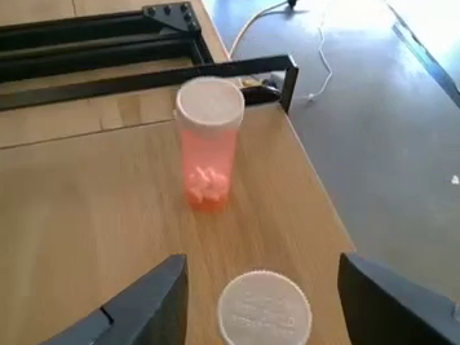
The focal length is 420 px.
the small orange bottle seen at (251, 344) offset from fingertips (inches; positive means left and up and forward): 0.2, -0.7, -0.3
